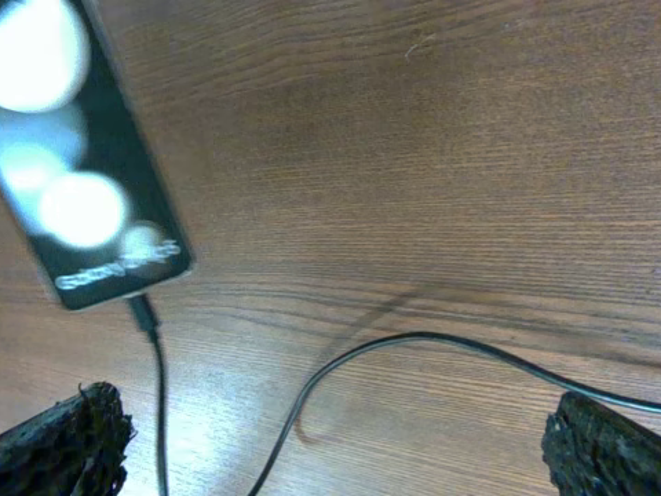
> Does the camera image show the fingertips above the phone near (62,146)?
No
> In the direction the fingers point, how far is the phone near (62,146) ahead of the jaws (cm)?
12.2 centimeters
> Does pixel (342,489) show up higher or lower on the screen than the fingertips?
Lower
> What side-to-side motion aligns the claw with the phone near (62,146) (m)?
Left 0.123 meters
